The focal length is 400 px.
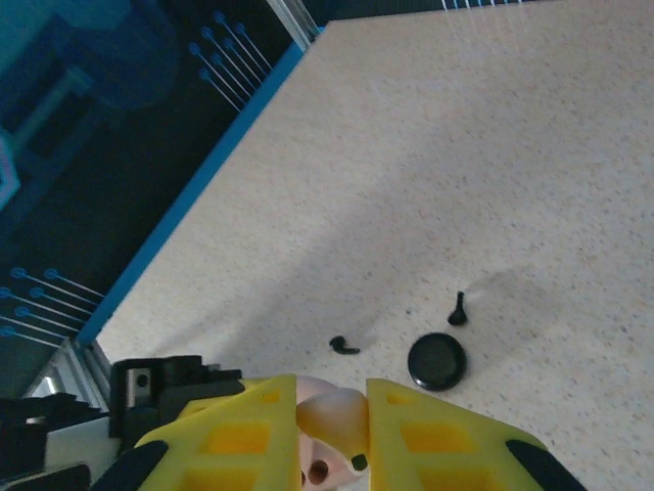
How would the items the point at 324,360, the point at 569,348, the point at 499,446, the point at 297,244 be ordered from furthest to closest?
the point at 297,244
the point at 324,360
the point at 569,348
the point at 499,446

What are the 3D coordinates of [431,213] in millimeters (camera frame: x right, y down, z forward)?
(109, -38, 424)

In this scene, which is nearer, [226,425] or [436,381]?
[226,425]

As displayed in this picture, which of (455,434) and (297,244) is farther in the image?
(297,244)

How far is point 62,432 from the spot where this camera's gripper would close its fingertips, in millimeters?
138

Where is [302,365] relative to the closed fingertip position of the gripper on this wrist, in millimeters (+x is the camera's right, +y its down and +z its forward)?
(-28, 86, 323)

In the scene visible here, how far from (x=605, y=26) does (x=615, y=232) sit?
255 millimetres

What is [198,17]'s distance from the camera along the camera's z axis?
0.68 meters

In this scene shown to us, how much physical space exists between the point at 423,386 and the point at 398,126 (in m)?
0.33

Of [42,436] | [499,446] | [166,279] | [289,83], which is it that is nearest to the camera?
[499,446]

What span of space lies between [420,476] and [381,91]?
578 mm

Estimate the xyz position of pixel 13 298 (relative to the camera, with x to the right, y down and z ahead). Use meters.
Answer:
(-0.497, 0.077, 0.625)

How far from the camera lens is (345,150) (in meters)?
0.55

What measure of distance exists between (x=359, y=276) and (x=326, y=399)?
13.57 inches

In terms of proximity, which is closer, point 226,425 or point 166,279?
point 226,425

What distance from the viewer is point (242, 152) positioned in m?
0.69

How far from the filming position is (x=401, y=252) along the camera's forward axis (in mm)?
420

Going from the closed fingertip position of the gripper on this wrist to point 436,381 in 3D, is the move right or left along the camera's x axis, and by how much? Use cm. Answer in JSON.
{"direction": "right", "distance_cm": 8.6}

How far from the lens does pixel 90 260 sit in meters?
0.69

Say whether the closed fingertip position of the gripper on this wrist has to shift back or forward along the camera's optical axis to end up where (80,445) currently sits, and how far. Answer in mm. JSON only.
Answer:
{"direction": "forward", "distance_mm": 73}

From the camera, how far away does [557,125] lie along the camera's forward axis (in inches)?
15.58

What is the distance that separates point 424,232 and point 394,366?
141 millimetres

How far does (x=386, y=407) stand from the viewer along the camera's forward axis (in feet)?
0.24

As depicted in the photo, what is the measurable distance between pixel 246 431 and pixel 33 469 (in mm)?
120

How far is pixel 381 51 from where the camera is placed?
2.028 ft

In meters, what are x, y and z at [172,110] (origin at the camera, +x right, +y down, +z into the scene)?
(-0.276, -0.245, 0.702)

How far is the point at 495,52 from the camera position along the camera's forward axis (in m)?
0.49
